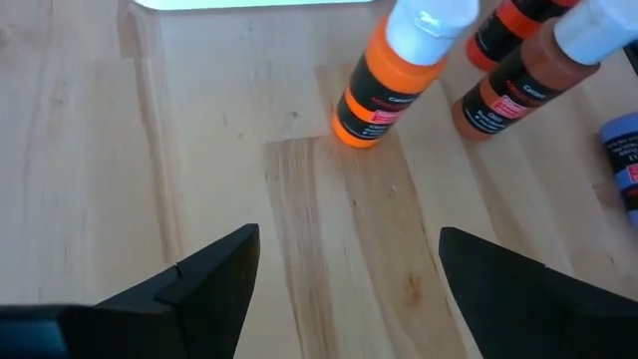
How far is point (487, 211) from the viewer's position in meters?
0.202

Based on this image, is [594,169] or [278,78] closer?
[278,78]

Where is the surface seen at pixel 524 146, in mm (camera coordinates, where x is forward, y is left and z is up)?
(222, -141, 25)

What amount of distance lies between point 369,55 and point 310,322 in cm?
13.0

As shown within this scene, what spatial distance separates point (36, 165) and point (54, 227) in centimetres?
3.4

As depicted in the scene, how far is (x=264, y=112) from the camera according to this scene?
19.0 centimetres

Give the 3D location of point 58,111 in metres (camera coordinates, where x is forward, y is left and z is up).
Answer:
(0.167, 0.138, 0.037)

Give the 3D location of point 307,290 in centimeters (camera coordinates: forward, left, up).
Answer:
(16.7, 0.7, -5.6)

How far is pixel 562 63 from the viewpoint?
5.71 inches

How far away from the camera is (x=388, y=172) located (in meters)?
0.195

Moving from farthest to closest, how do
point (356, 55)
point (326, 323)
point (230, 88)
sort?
point (356, 55)
point (230, 88)
point (326, 323)

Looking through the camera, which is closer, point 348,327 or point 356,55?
point 348,327

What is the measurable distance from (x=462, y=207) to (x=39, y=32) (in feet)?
0.861

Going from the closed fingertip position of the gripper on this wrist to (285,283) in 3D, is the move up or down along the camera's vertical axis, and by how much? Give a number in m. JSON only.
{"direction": "down", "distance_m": 0.033}

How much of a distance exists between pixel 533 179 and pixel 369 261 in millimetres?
131

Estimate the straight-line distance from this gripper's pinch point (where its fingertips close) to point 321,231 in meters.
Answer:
0.069

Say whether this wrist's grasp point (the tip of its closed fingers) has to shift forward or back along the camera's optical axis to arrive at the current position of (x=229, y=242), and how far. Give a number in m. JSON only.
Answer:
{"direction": "back", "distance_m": 0.019}

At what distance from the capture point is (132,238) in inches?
6.18

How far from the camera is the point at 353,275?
6.84 inches

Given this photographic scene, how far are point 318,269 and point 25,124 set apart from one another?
16.7cm

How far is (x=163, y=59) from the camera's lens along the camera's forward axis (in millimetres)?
186

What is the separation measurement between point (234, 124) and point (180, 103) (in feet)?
0.105

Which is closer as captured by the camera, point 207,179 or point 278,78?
point 207,179

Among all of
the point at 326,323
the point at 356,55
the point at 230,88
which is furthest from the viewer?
the point at 356,55

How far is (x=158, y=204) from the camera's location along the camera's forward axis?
164 millimetres

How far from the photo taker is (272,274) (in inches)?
6.52

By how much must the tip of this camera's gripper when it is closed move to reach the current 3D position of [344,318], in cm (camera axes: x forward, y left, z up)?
(5.7, -0.2, -5.1)
